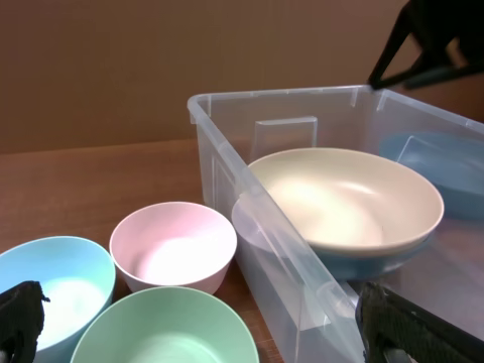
**Question:** Compute the distance between the fingertips and the light blue bowl at pixel <474, 169>. No need to be exact. Answer in a sentence.
**Answer:** The light blue bowl at pixel <474, 169> is 37 centimetres away.

**Question:** Is the pale pink cup at pixel <173, 241> positioned to the left or right of the gripper in this frame? Tell me briefly.
**Answer:** My answer: left.

**Question:** What is the separation between the fingertips and the container at pixel <460, 280>? No need to be exact. Tell me briefly.
**Answer:** About 35 centimetres straight-line.

